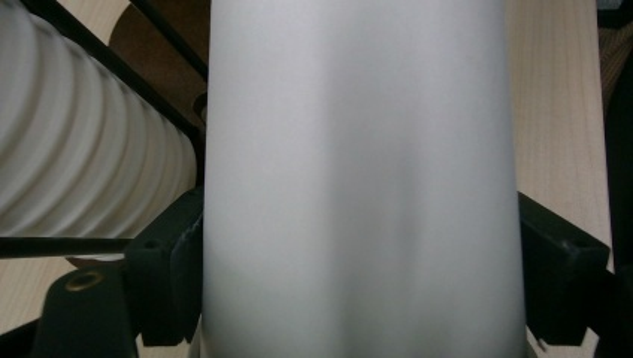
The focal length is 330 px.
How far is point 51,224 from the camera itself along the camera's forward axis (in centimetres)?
11.6

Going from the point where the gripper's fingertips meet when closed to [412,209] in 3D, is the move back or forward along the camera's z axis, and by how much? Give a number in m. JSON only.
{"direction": "back", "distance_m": 0.059}

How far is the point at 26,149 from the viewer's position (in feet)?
0.313

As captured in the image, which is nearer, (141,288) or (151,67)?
(141,288)

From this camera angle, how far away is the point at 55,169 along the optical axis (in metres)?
0.106

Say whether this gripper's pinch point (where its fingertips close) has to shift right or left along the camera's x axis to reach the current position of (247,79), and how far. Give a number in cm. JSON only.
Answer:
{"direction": "left", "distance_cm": 2.3}

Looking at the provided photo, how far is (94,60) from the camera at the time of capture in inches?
4.94

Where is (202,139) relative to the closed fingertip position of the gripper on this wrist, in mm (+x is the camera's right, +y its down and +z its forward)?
(-75, -30, 72)

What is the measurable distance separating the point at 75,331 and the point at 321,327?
3.8 centimetres

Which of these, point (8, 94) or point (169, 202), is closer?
point (8, 94)

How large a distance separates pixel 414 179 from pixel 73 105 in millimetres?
113

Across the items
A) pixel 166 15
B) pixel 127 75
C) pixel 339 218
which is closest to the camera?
pixel 339 218

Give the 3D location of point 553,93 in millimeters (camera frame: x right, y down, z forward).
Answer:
(126, -46, 171)

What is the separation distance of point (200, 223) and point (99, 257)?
0.114 m

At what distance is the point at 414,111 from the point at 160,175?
0.431 ft

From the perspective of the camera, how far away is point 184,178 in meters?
0.169

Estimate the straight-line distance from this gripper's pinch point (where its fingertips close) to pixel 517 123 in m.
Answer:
0.117

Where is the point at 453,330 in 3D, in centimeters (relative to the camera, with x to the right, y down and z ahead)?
(2.3, 2.5, 5.4)

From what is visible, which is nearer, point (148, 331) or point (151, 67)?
point (148, 331)

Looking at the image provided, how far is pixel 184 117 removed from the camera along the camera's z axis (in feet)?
0.583

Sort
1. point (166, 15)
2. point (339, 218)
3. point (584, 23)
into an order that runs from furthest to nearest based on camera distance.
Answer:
point (166, 15) → point (584, 23) → point (339, 218)

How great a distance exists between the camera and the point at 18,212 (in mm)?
104

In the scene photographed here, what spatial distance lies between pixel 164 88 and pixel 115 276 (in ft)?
0.547

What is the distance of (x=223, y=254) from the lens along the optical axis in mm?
63

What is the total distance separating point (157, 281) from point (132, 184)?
0.291ft

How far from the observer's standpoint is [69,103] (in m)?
0.104

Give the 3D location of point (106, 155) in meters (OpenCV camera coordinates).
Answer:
(-0.079, -0.009, 0.121)
